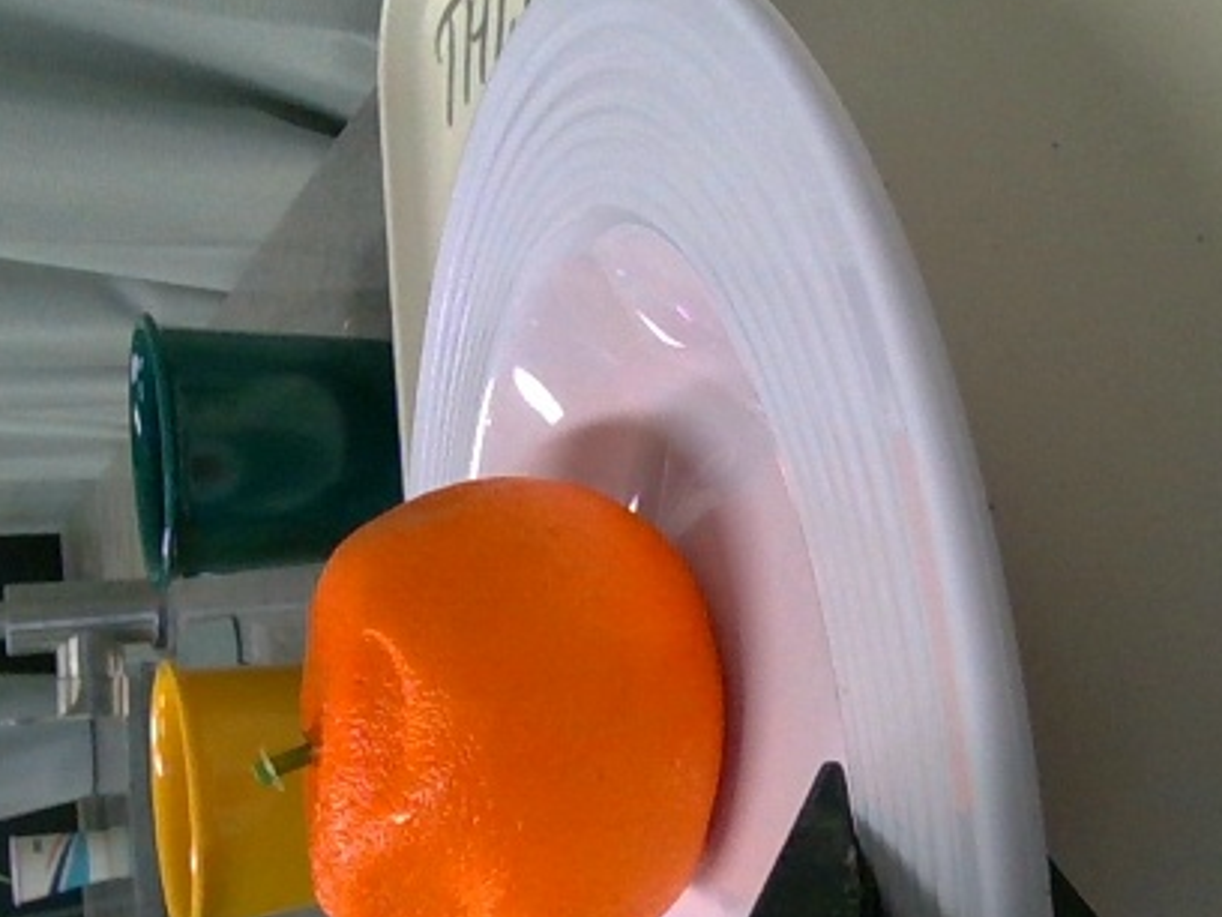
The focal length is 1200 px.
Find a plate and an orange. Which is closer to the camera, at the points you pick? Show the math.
Plate: at (915, 543), depth ~ 7.1 cm
Orange: at (510, 717), depth ~ 14.7 cm
Compare the depths: 7.1 < 14.7
Answer: plate
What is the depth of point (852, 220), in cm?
7.5
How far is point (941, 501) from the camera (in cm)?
6.8
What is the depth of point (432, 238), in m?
0.308
